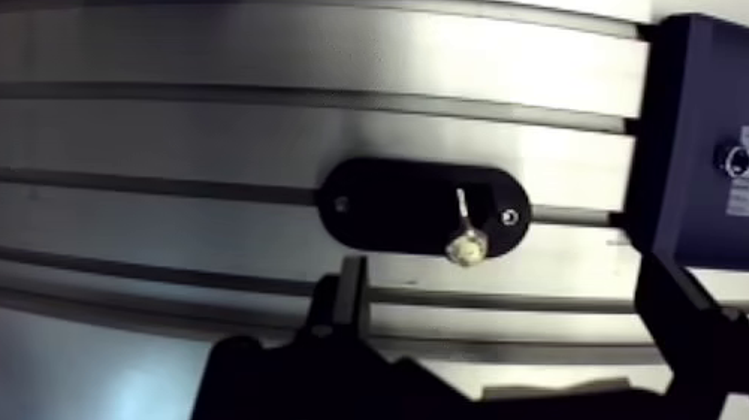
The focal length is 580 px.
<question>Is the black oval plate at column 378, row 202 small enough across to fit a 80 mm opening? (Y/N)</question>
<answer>Y.</answer>
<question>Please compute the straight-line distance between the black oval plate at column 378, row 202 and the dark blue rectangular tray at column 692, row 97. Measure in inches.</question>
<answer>About 6.3 in.</answer>
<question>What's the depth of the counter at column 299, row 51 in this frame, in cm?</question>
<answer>Estimated at 26.7 cm.</answer>
